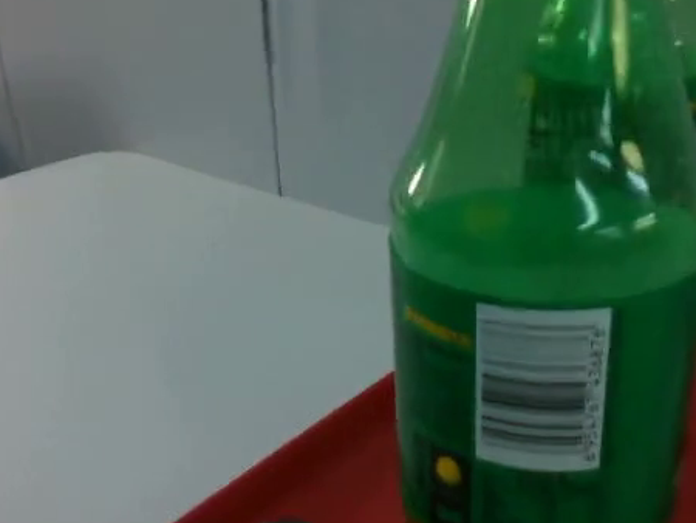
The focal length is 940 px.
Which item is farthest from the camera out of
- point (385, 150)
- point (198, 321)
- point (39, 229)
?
point (39, 229)

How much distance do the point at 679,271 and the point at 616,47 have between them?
40 mm

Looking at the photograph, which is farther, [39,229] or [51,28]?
[51,28]

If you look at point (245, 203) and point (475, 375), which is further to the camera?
point (245, 203)

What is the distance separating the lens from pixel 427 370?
0.181 metres

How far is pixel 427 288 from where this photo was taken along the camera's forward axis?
17.4cm

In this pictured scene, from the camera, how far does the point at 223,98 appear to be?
2.197 feet

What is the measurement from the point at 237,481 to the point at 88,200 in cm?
39.7

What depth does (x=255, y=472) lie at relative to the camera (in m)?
0.346

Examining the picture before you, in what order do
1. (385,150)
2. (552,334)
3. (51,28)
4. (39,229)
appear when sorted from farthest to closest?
(51,28) > (39,229) > (385,150) > (552,334)

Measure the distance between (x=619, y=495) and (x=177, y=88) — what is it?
58.2 centimetres

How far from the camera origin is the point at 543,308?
0.162 meters

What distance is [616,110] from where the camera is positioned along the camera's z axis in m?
0.167

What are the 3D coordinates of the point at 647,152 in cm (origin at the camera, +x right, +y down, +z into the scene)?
(5.2, -1.9, 16.8)

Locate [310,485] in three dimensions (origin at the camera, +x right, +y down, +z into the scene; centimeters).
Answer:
(-1.4, 8.6, 35.5)

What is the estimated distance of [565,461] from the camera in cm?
17.4

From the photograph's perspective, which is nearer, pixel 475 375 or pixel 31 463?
pixel 475 375

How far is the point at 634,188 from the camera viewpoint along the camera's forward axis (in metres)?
0.165

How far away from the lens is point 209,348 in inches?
18.47

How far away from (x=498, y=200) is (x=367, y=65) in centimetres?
40.1

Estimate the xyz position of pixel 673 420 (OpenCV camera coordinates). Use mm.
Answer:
(63, 31, 184)

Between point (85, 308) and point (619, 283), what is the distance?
1.331 feet

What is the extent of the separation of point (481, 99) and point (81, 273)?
1.437 feet
